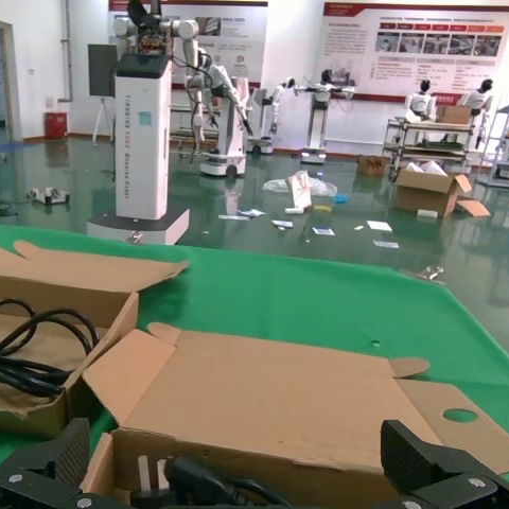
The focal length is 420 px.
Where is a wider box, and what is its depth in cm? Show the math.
Pixel: (426, 191)
Edge pixels: (441, 215), (444, 176)
Size in pixels = √((444 − 441)² + (215 − 176)²) = 39 px
True size ≈ 39.9 cm
Distance = focal length × true size ÷ size in pixels = 420 × 39.9 ÷ 39 = 429.7 cm
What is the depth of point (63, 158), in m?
5.94
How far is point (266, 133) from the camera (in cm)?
667.9
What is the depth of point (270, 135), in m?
6.64
